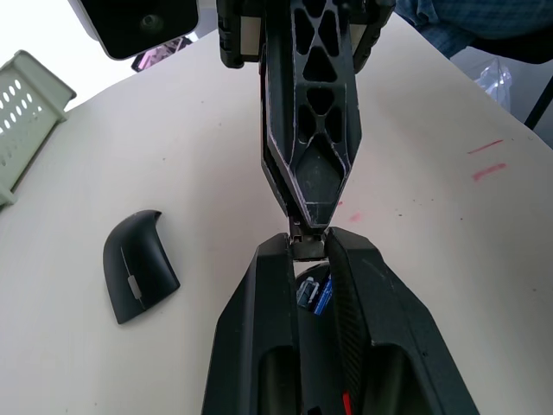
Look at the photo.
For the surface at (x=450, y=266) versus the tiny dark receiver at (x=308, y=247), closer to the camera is the tiny dark receiver at (x=308, y=247).
